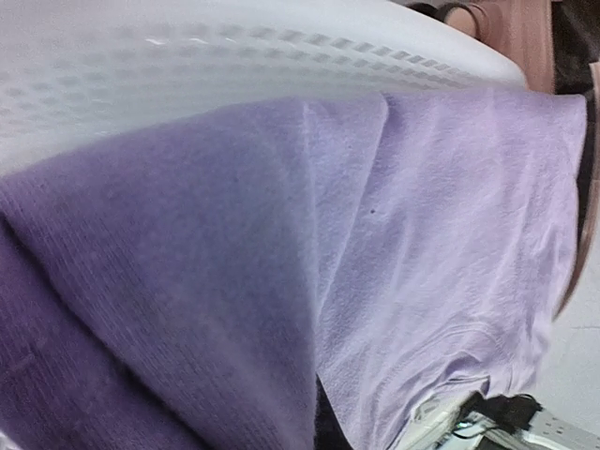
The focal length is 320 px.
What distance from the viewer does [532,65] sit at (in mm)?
167

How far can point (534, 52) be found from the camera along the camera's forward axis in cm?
16.3

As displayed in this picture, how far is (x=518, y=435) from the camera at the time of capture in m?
0.415

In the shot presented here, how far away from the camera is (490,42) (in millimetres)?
197

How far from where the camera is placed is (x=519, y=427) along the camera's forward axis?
42.3 centimetres

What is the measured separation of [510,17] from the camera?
17.6 centimetres

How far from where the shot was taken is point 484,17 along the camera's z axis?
0.652ft
